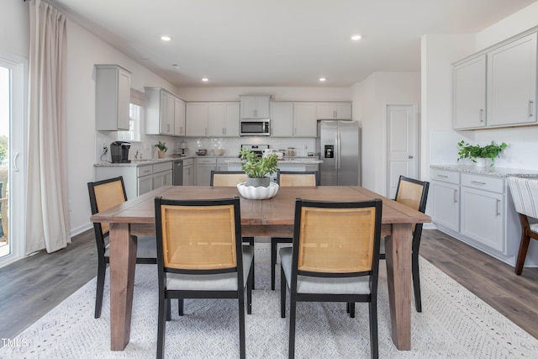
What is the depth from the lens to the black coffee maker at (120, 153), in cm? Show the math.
Edge pixels: (120, 140), (120, 163)
True span across the view ≈ 31.8 cm
Span in the image = 163 - 140 = 23 px
Focal length ≈ 290 px
Depth = focal length * true span / span in the image = 290 * 31.8 / 23 = 401.0 cm
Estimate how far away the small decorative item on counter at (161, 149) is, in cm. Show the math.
Edge pixels: (160, 141), (160, 158)
True span across the view ≈ 35.1 cm
Span in the image = 158 - 141 = 17 px
Depth = focal length * true span / span in the image = 290 * 35.1 / 17 = 598.8 cm
